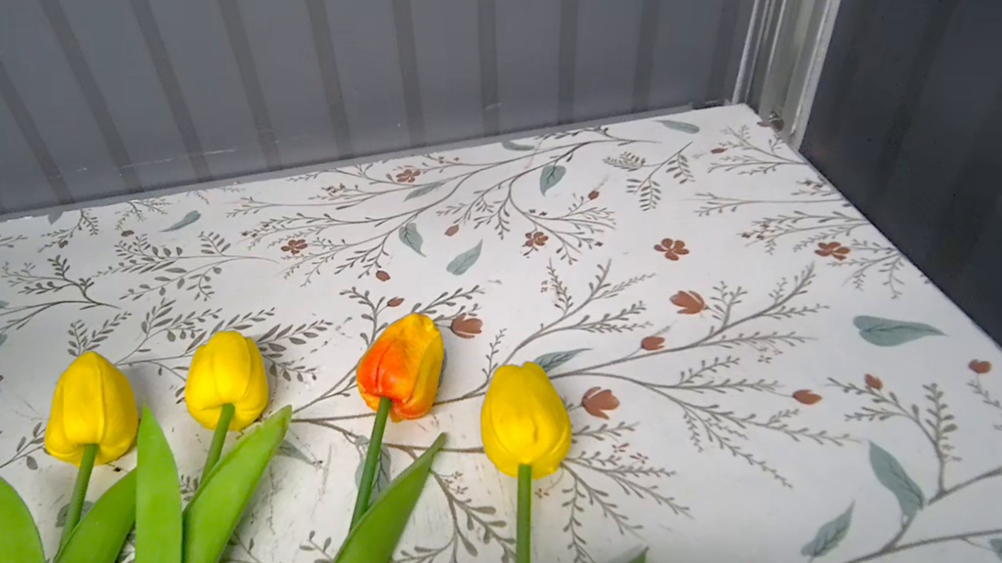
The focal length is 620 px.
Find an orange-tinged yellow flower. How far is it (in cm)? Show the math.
Pixel: (405, 358)
Edge pixels: (391, 408), (411, 314)
Size in the image = √((411 - 391)² + (408 - 314)²) = 96 px
Actual size ≈ 3.9 cm
Depth = focal length · actual size / size in the image = 620 · 3.9 / 96 = 25.2 cm
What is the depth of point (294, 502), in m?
0.243
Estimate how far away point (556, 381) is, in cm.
26.3
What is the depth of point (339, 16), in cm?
40.0
